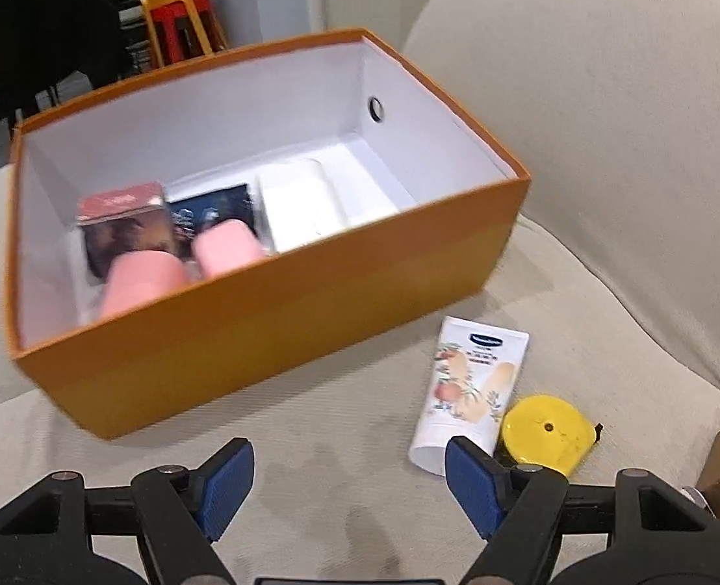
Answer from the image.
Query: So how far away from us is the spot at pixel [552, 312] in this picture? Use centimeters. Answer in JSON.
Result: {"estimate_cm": 33.2}
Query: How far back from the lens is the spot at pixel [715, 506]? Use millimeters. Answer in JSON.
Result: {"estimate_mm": 205}
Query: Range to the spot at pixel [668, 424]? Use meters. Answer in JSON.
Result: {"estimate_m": 0.256}
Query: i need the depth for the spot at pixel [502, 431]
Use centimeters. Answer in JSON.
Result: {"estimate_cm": 23.7}
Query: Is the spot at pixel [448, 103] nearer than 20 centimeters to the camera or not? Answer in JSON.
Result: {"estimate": false}
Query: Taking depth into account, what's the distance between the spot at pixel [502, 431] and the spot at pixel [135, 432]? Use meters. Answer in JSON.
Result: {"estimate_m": 0.215}
